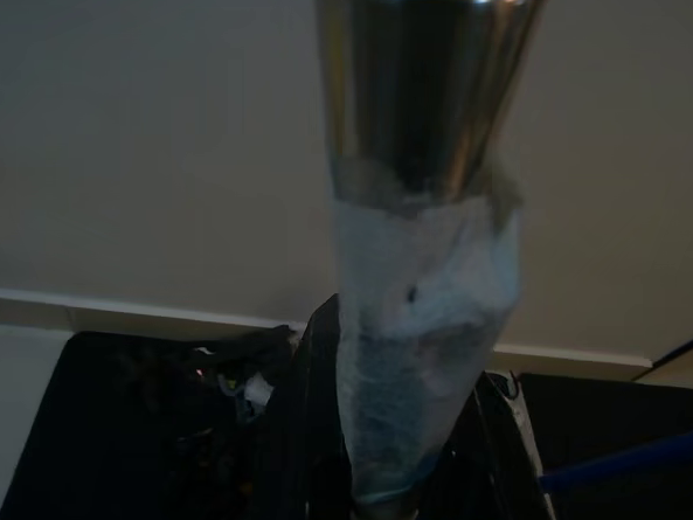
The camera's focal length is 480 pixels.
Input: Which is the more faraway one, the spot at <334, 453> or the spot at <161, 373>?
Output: spot at <161, 373>
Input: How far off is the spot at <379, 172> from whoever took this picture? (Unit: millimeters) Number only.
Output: 61
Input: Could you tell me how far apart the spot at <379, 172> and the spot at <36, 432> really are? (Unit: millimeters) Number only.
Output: 922
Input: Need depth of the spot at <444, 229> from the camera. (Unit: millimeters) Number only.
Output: 61
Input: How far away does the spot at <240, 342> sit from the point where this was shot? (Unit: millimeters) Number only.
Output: 900
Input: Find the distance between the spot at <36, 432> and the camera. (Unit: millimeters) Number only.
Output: 772
